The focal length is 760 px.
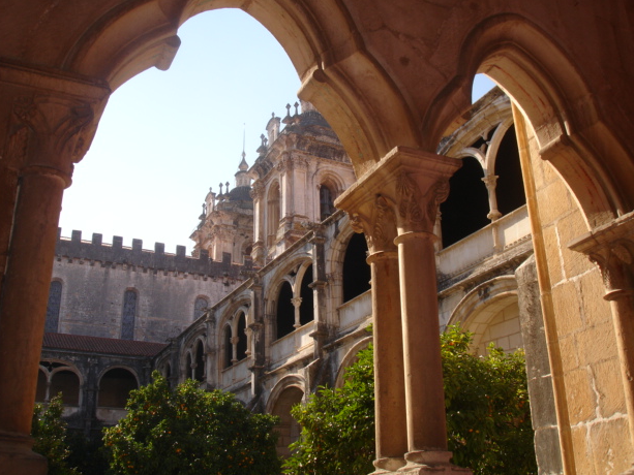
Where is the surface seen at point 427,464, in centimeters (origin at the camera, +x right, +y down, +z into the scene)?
(58, 120, 399)

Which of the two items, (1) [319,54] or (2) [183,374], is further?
(2) [183,374]

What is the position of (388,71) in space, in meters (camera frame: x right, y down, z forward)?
(0.47, -1.09, 4.96)

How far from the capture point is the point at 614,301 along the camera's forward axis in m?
5.08

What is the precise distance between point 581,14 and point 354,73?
202 cm

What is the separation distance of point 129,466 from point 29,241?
14.5 metres

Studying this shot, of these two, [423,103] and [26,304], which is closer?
[26,304]

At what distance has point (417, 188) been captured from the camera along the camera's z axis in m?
4.75

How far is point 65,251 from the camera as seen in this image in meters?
38.5

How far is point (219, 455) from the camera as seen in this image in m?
16.7

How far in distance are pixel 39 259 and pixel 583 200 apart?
12.3 ft

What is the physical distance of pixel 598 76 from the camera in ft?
18.2

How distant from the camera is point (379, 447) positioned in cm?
447

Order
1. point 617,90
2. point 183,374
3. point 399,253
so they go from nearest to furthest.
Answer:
point 399,253 < point 617,90 < point 183,374

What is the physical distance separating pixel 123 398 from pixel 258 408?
1374 cm

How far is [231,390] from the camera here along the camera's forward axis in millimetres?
25736

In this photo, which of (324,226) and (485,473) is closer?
(485,473)

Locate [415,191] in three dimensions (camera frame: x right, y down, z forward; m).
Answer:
(0.62, -0.29, 4.74)

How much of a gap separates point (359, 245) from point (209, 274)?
861 inches

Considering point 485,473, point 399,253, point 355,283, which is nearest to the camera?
point 399,253

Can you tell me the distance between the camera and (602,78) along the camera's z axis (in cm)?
555

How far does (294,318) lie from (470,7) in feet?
62.8

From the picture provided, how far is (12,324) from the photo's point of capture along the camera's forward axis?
11.0ft
